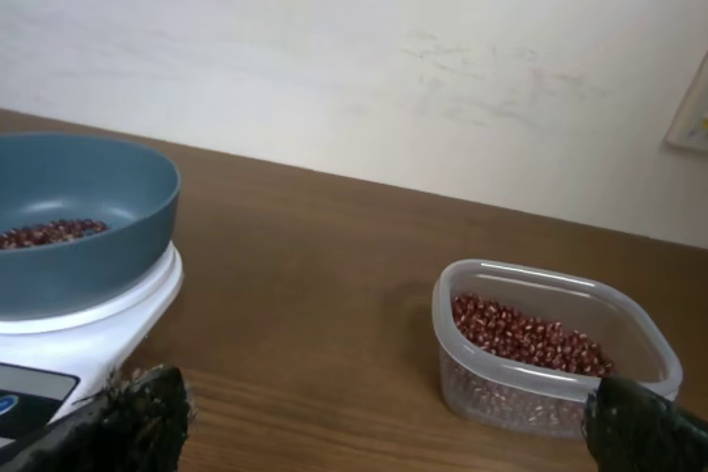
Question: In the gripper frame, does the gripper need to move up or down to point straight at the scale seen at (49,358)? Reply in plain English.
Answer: It's down in the gripper's frame.

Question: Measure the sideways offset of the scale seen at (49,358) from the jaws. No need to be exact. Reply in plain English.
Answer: It comes to 207 millimeters to the left.

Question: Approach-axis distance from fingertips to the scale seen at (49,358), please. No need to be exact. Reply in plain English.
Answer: Roughly 126 millimeters.

